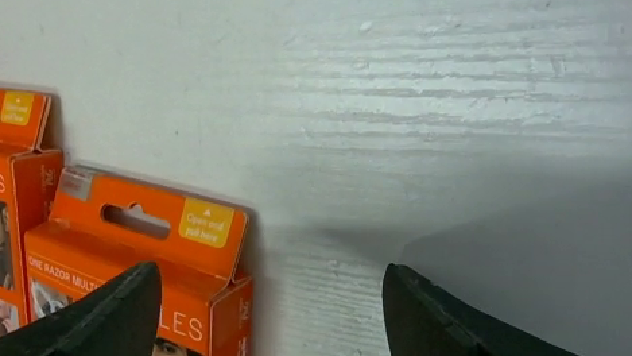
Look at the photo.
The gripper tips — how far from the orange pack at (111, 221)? 8.0 cm
